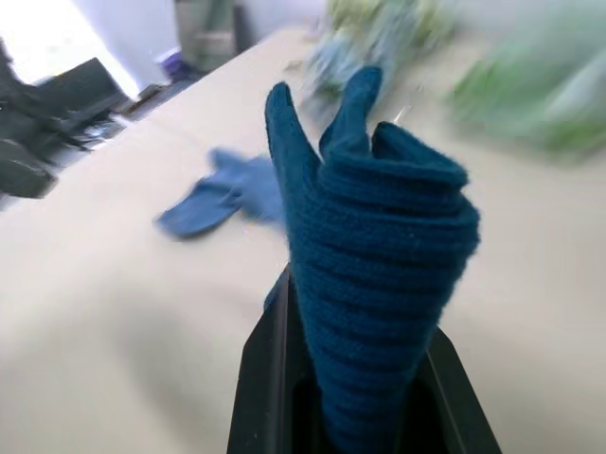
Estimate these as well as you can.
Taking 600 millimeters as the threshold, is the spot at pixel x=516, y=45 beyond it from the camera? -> No
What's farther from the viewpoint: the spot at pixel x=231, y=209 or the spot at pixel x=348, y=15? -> spot at pixel x=348, y=15
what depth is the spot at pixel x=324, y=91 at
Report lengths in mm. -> 439
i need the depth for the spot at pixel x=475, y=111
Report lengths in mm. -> 392
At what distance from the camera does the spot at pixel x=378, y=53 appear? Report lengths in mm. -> 437
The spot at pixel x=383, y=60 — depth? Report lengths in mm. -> 443
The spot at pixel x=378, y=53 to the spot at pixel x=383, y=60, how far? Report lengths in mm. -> 11
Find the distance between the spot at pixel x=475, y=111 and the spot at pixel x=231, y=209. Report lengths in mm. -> 292
